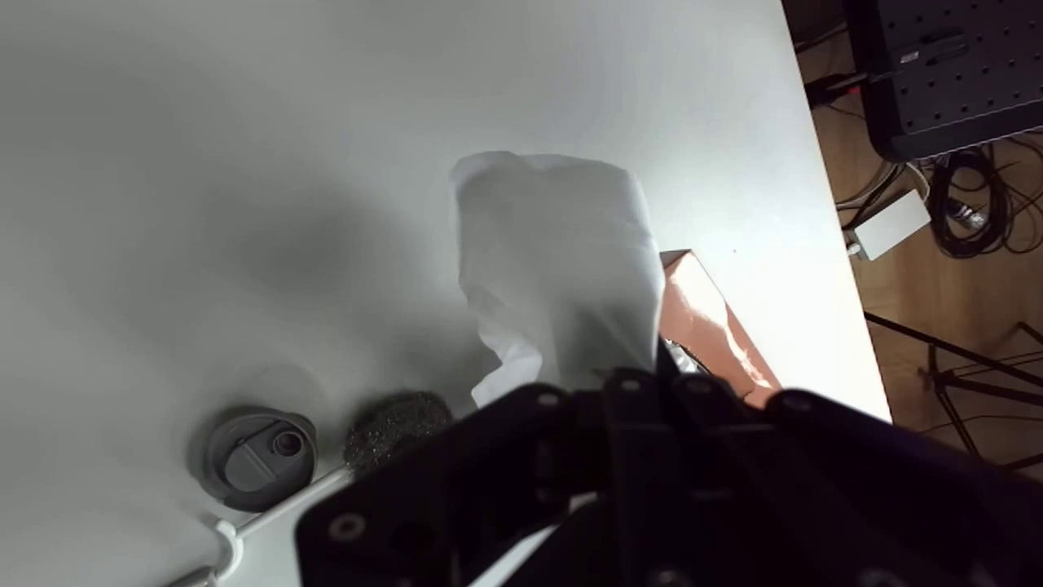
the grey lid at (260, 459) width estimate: 9 cm
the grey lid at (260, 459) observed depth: 48 cm
